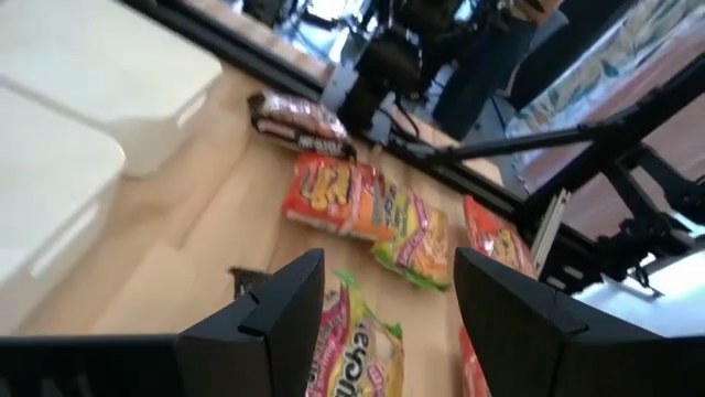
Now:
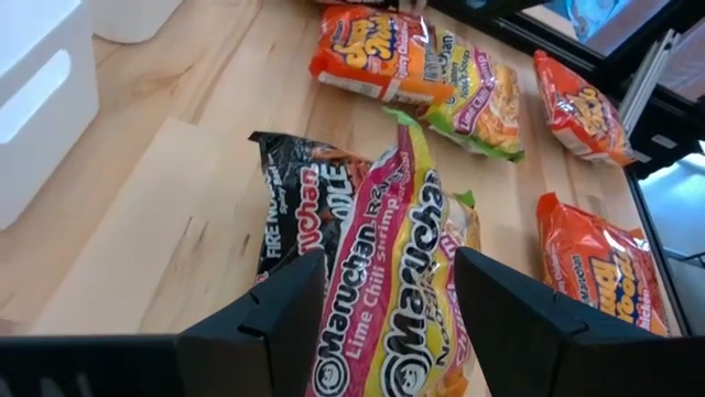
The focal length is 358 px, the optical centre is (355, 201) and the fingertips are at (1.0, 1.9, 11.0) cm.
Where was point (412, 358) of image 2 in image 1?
out of view
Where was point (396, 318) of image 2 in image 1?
out of view
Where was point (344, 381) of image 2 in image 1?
out of view
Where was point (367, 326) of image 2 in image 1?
out of view
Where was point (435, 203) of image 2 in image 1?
[362, 345]
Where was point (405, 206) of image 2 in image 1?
[341, 347]
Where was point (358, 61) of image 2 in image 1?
[320, 205]
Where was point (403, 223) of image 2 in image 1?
[338, 360]
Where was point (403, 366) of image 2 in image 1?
out of view
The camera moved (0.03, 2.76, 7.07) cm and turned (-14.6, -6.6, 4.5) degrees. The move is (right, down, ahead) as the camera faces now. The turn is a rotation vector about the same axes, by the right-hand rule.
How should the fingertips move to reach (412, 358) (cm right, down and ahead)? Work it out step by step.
Same point in image 1: out of view, so can't triangulate
Estimated depth ≈ 12.6 cm
Right of the camera = (x − centre x) × depth ÷ focal length = (412 − 355) × 12.6 ÷ 358 = 2.0 cm
Down from the camera = (y − centre y) × depth ÷ focal length = (358 − 201) × 12.6 ÷ 358 = 5.5 cm
From the fingertips = (right, down, depth) − fingertips = (2.0, 5.5, 12.6) − (1.0, 1.9, 11.0) = (1.0, 3.6, 1.6) cm
Between the fingers? no
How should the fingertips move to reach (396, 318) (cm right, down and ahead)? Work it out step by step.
Same point in image 1: out of view, so can't triangulate
Estimated depth ≈ 13.1 cm
Right of the camera = (x − centre x) × depth ÷ focal length = (396 − 355) × 13.1 ÷ 358 = 1.5 cm
Down from the camera = (y − centre y) × depth ÷ focal length = (318 − 201) × 13.1 ÷ 358 = 4.3 cm
From the fingertips = (right, down, depth) − fingertips = (1.5, 4.3, 13.1) − (1.0, 1.9, 11.0) = (0.5, 2.4, 2.1) cm
Between the fingers? no
